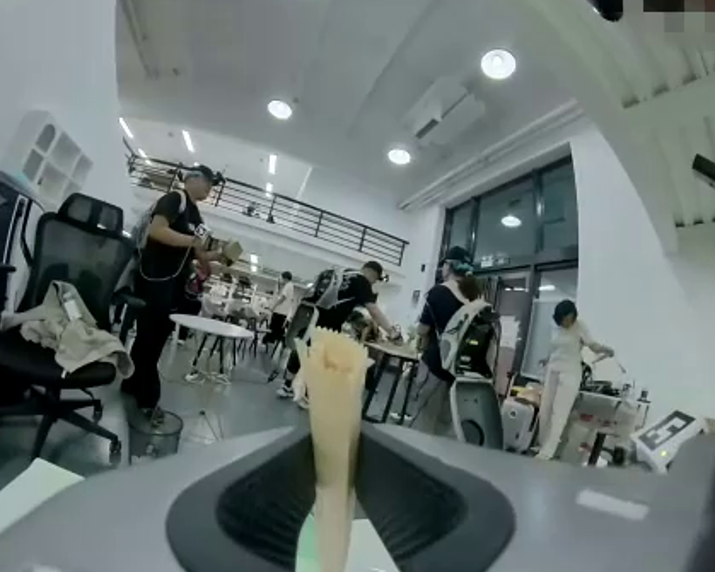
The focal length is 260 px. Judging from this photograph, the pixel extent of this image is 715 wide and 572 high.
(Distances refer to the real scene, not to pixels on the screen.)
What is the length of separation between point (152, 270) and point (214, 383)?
135.4 cm

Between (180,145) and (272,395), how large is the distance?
806.5 cm

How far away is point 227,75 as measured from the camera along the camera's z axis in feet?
14.624

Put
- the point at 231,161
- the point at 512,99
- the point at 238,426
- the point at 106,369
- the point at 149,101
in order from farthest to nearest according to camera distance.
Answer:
the point at 231,161 > the point at 149,101 > the point at 512,99 > the point at 238,426 > the point at 106,369

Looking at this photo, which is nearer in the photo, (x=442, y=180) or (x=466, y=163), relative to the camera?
(x=466, y=163)

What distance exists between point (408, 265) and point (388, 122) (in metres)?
3.653

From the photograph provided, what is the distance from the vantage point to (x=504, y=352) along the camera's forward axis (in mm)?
3935

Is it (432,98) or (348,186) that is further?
(348,186)

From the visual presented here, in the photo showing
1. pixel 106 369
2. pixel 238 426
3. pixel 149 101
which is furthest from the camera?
pixel 149 101

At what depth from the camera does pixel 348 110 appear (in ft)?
17.606

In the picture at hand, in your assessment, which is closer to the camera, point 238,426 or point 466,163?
point 238,426

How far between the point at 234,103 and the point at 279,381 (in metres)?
6.311

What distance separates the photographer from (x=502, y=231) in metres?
4.792

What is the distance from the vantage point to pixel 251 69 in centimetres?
435.5

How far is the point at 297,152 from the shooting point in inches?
254.76

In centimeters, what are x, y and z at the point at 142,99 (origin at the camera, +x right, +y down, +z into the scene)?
(-536.2, -492.8, 454.2)

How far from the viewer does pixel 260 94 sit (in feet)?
16.329

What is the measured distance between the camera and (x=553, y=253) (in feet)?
11.736

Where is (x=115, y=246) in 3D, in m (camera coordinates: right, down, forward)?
(-1.233, -0.222, 1.001)

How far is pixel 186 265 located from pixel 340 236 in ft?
18.476

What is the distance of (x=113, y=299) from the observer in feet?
3.153

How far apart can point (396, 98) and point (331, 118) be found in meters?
1.611

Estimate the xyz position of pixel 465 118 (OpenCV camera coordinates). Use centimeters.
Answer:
(212.0, -325.7, 443.0)
